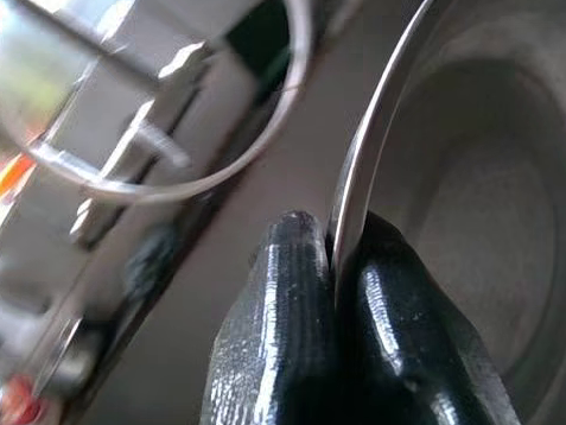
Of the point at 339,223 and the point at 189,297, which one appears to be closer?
the point at 339,223

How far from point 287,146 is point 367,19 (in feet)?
0.381

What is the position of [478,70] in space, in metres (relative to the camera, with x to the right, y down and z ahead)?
(0.058, -0.042, 0.136)

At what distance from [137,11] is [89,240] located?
0.186 m

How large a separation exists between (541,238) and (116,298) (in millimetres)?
386

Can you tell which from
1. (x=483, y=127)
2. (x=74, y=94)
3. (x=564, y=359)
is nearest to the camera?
(x=483, y=127)

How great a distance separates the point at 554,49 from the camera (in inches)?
5.76

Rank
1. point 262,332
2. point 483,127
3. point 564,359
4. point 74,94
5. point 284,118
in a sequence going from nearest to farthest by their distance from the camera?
point 262,332 < point 483,127 < point 564,359 < point 284,118 < point 74,94

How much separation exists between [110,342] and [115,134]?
181 mm

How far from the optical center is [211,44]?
0.388 m

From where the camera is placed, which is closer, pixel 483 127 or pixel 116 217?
pixel 483 127

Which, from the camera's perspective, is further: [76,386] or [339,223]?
[76,386]

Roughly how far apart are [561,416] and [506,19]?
5.06 inches

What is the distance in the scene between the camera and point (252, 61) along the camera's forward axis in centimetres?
39.9

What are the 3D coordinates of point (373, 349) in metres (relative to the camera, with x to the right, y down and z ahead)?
(0.012, 0.019, 0.065)

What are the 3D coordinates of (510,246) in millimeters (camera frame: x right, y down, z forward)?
(74, 11, 152)

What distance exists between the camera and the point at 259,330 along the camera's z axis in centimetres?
6.3

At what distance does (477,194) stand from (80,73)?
1.179 ft

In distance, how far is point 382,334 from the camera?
0.213 ft

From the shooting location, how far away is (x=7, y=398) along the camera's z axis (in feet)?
1.388

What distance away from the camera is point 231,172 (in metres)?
0.358

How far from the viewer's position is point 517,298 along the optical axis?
0.155m

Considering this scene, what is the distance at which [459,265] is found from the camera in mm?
140
